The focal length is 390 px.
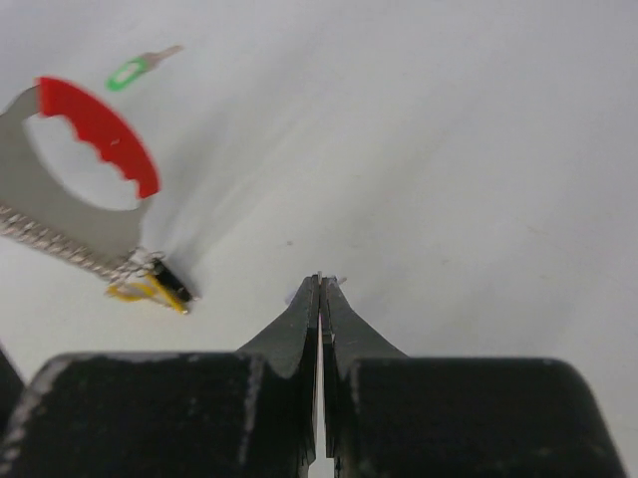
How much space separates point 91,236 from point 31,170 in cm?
5.6

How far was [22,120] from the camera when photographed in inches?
8.12

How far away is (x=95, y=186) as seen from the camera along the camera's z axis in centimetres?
39.5

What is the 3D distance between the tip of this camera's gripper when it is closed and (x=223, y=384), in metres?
0.12

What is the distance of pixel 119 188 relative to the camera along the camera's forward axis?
390mm

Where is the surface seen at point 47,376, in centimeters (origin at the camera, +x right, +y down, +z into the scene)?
(-2.4, 1.2, 3.4)

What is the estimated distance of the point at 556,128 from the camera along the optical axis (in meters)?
0.36

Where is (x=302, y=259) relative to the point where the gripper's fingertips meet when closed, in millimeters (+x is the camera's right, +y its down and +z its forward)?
(-17, -1, 196)

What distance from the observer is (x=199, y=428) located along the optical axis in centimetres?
3.1

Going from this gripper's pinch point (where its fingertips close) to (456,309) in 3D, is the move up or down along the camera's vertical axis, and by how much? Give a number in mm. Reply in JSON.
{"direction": "down", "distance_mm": 38}

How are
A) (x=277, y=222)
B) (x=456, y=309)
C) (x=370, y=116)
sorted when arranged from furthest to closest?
(x=370, y=116), (x=277, y=222), (x=456, y=309)

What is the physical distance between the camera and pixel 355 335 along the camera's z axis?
0.294ft

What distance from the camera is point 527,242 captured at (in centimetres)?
32.6

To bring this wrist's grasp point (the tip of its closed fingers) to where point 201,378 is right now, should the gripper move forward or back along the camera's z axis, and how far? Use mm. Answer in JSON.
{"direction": "back", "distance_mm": 116}

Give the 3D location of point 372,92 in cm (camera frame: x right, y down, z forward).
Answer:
(4.9, -15.1, 39.3)

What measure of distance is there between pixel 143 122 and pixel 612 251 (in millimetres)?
461

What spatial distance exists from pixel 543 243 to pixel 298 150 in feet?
0.77

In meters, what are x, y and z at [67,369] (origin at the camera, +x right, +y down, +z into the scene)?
(-0.023, 0.011, 0.034)

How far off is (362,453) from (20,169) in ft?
0.81

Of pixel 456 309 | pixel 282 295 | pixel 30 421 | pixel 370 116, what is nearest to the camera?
pixel 30 421

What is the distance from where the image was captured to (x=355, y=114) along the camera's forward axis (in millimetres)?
387

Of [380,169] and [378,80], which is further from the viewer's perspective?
[378,80]

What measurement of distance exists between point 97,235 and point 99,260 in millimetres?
18

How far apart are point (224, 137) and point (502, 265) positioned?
0.29 m

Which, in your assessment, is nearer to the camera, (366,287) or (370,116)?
(366,287)

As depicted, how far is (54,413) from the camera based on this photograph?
32 millimetres
